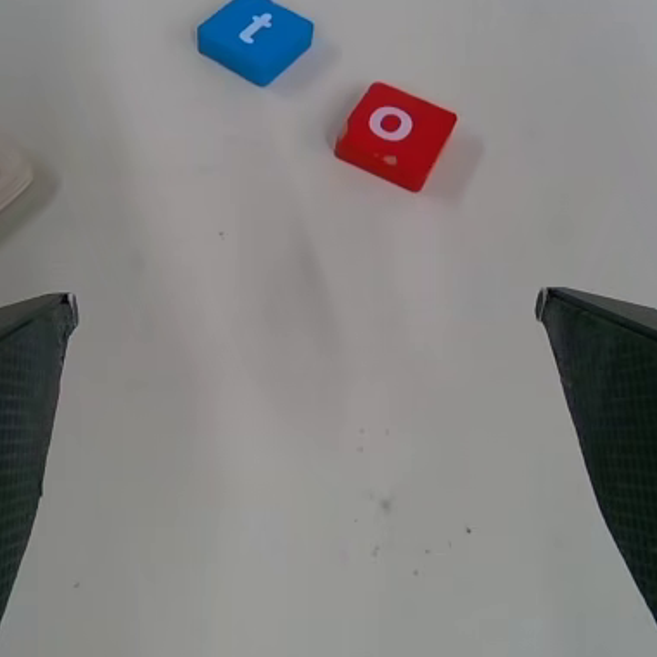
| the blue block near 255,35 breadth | 33 millimetres |
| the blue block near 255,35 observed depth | 241 millimetres |
